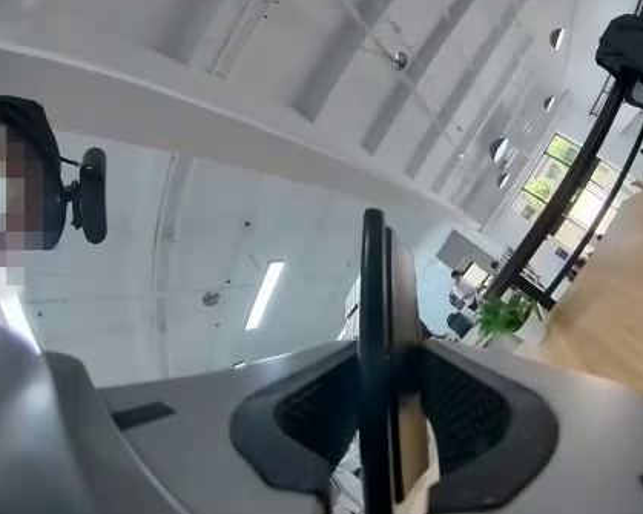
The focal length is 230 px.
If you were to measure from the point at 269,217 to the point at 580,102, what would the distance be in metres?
10.34

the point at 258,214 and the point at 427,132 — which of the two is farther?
the point at 427,132

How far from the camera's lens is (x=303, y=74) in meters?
2.21

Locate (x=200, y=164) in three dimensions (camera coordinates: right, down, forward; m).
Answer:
(-1.337, -0.925, 2.385)

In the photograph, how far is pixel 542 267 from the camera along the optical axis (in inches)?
215.78

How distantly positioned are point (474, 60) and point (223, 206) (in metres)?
5.60

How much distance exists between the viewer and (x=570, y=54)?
2.51 metres

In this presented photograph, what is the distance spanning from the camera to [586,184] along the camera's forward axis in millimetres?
4494

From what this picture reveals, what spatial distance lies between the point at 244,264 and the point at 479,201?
23.942ft

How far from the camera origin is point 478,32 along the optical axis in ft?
8.55

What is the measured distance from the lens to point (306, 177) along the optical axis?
1356 millimetres

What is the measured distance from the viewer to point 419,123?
12.459 feet

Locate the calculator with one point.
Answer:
(376, 345)

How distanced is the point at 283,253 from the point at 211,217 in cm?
150.6

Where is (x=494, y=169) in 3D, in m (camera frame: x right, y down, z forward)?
(5.643, -2.889, 5.892)

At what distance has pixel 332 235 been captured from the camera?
15.316ft

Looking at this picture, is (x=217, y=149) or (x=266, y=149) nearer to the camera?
(x=217, y=149)

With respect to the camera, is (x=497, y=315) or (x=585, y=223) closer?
(x=497, y=315)
